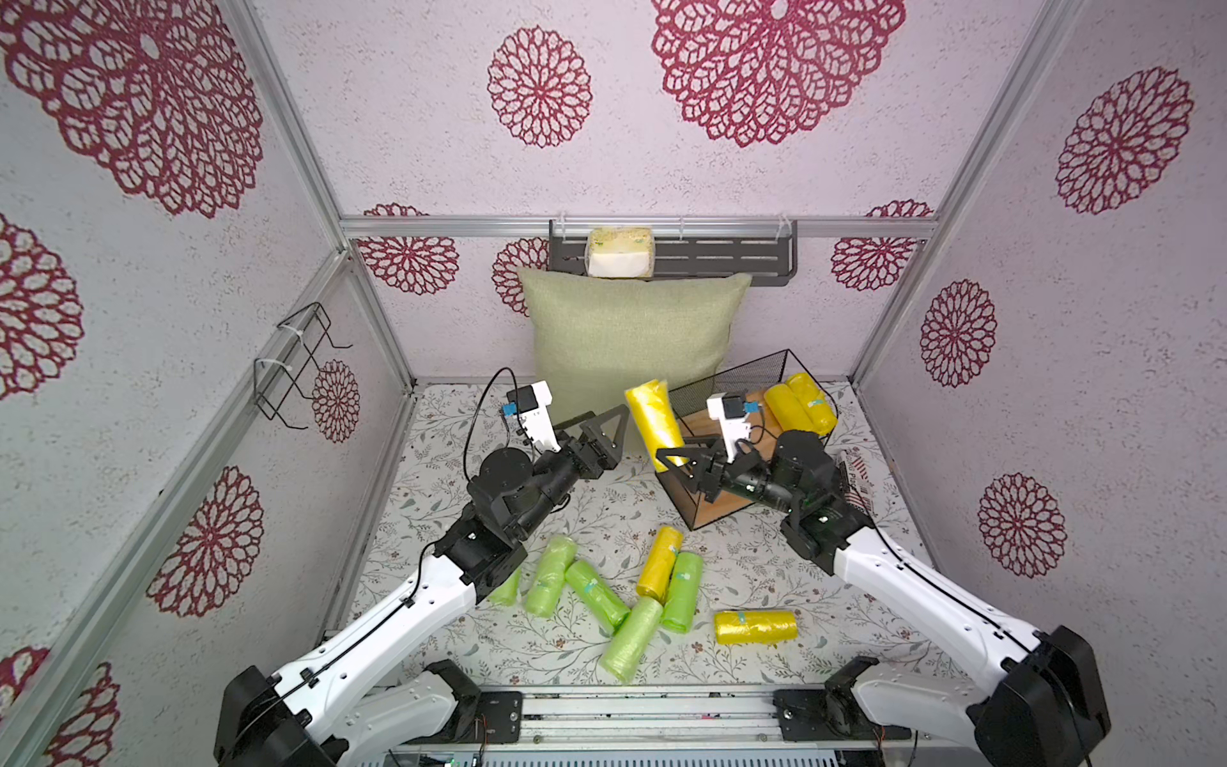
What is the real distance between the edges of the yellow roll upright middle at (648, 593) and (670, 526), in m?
0.14
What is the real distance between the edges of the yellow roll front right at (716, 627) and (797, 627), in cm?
13.6
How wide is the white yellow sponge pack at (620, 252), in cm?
13.0
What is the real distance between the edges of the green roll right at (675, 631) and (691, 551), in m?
0.14
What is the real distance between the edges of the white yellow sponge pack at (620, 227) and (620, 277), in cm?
9.7
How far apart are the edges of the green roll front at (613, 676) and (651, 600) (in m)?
0.14
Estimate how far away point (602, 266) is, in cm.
92.3
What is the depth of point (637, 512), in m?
1.00
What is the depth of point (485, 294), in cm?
108.8
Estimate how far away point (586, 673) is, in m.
0.80
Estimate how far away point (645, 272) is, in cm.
91.7
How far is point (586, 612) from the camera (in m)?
0.86
